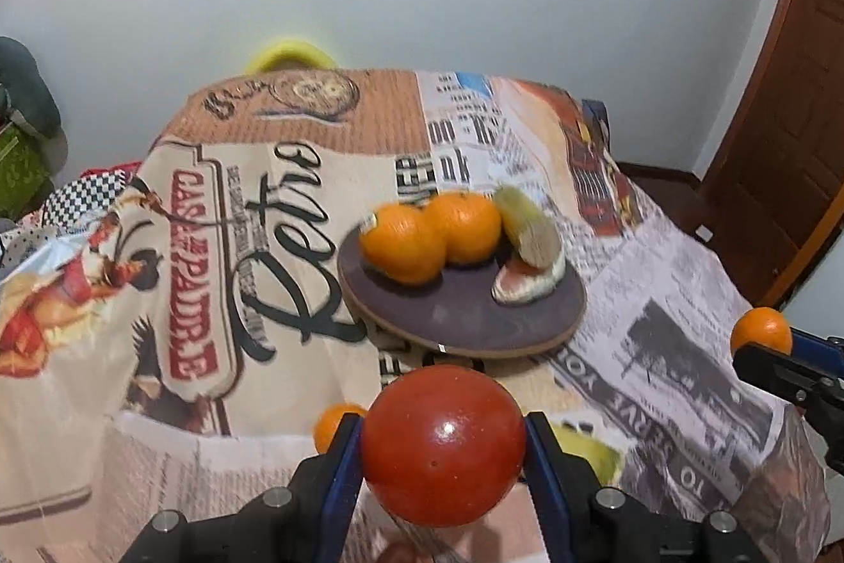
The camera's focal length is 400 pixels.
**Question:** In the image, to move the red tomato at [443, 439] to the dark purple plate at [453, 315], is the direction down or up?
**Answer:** Up.

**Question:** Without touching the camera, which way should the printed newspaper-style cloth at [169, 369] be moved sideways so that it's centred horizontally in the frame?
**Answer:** Right.

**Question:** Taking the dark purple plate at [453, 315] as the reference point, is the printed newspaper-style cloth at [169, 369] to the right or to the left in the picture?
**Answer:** Left.

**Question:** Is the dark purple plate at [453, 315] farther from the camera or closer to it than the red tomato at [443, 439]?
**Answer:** Farther.

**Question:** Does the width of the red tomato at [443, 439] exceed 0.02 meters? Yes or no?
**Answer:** Yes.

